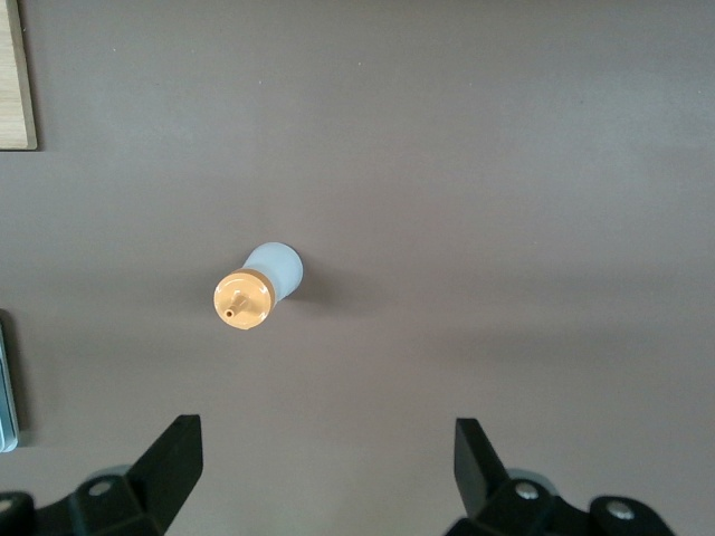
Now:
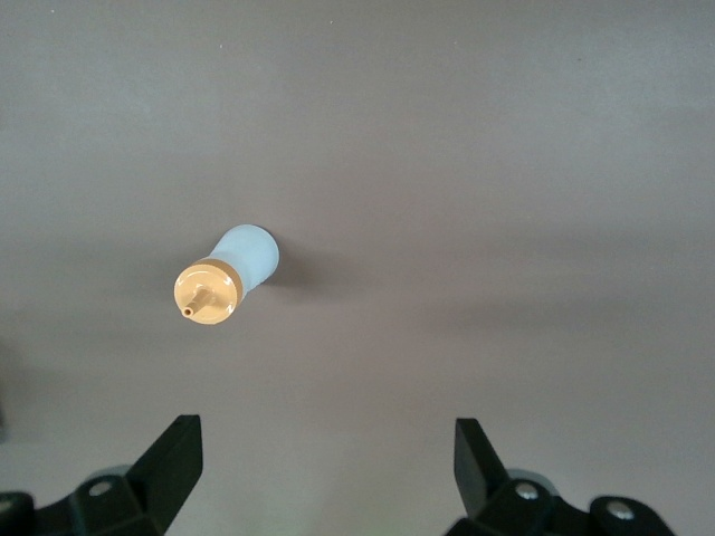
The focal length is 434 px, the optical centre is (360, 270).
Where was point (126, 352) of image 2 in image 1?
[153, 359]
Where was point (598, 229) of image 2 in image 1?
[600, 255]
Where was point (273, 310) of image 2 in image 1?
[294, 324]
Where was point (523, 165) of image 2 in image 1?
[530, 195]
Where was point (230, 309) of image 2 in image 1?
[263, 316]
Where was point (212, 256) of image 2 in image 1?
[247, 267]
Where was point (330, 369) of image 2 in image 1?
[345, 381]
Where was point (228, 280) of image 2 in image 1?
[263, 288]
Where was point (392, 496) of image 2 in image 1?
[401, 511]
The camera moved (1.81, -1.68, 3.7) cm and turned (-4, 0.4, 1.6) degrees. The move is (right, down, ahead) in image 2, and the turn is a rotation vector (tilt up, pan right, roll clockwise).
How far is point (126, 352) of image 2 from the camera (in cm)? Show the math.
Match in image 1: (153, 359)
Lens distortion: small
Corrected for the turn = (153, 359) rotated by (4, -0.4, -1.6) degrees = (154, 334)
Shift in x = 154 - 126 = 28 px
Pixels from centre = 154 - 360 = -206 px
Depth = (focal length * move right - pixels from centre * move ahead) / shift = (434 * 1.81 - (-206) * 3.7) / 28 = (785.54 - (-762.2)) / 28 = 1547.74 / 28 = 55.3 cm
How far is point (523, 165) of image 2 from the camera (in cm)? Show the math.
Match in image 1: (530, 195)
Lens distortion: small
Corrected for the turn = (530, 195) rotated by (4, -0.4, -1.6) degrees = (526, 159)
Shift in y = 159 - 165 = -6 px, too small to triangulate
Depth ≈ 48.1 cm
